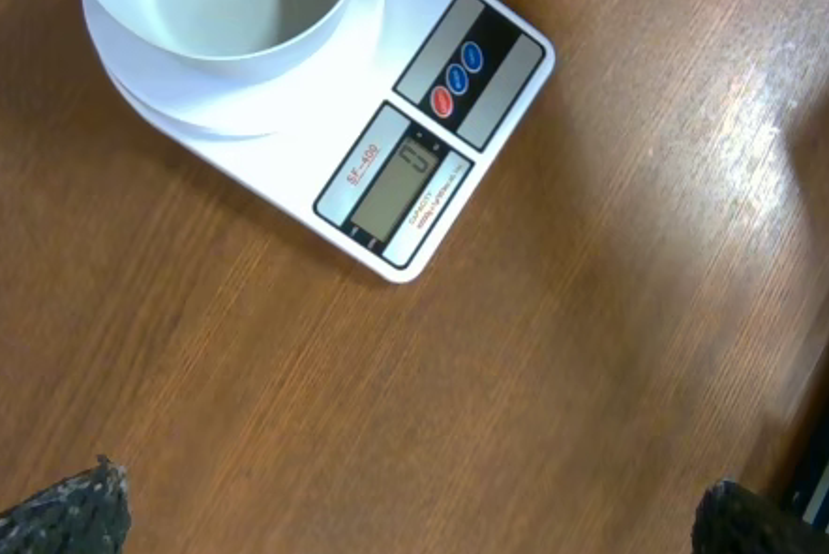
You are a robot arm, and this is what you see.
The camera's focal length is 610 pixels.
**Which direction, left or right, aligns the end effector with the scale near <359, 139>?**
Left

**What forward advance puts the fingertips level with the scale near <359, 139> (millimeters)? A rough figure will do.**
235 mm

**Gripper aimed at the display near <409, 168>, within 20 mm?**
Yep

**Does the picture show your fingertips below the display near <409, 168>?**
Yep

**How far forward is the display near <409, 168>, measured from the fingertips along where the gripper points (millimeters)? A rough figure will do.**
233 mm

